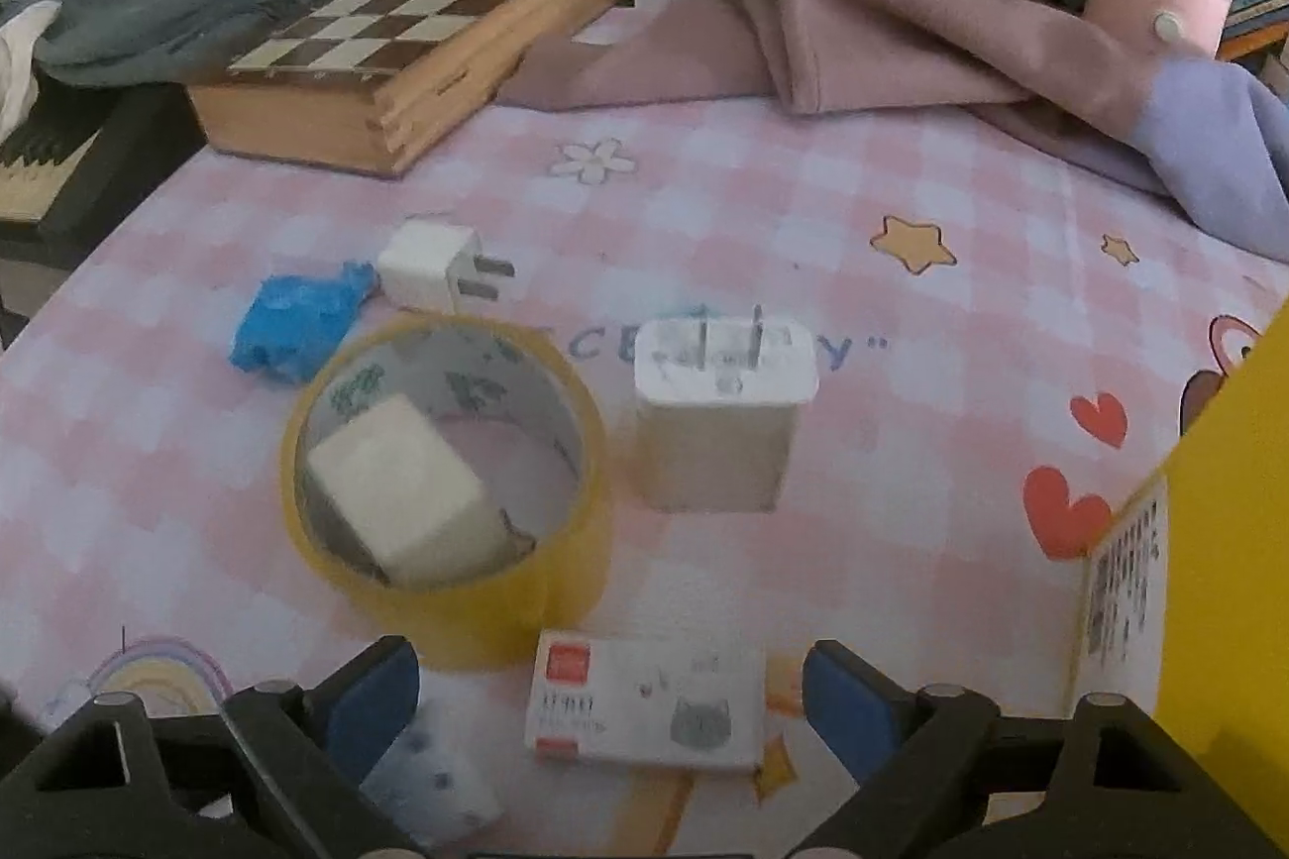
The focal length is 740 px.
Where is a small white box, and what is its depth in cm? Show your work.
Position in the image: (684, 705)
Edge pixels: (531, 691), (763, 711)
Span in pixels = sqrt((763 - 531)**2 + (711 - 691)**2) = 233 px
True span ~ 5.8 cm
Depth = focal length * true span / span in pixels = 740 * 5.8 / 233 = 18.4 cm
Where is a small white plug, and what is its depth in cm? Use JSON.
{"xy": [431, 267], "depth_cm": 24.5}
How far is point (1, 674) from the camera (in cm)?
19.4
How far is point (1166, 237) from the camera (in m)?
0.275
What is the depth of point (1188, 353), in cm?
23.6
